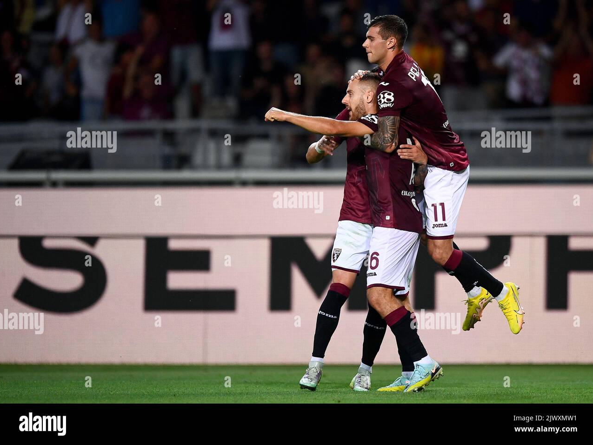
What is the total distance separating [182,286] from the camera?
8.54m

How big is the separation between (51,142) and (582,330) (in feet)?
18.9

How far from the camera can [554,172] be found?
340 inches

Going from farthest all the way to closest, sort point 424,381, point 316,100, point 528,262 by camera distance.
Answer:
point 316,100, point 528,262, point 424,381

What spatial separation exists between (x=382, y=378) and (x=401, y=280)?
160 centimetres

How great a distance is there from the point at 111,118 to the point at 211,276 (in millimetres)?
3549

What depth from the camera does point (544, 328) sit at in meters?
8.41

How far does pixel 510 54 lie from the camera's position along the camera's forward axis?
1156 centimetres

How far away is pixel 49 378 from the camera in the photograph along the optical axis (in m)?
7.20

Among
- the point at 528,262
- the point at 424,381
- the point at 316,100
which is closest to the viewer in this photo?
the point at 424,381

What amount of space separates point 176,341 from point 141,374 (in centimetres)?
102

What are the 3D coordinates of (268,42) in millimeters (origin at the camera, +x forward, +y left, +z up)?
(11649, 378, 2402)

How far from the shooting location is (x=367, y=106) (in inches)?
236

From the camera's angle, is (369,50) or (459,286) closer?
(369,50)

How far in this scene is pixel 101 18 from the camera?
12.4 m

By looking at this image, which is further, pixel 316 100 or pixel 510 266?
pixel 316 100

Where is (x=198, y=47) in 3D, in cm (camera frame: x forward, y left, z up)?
(1221, 136, 244)

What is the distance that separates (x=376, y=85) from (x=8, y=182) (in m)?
4.66

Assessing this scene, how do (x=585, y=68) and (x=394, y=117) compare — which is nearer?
(x=394, y=117)

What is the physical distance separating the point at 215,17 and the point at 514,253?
5.65 metres

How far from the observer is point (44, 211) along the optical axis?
28.4ft

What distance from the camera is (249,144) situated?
32.4 ft
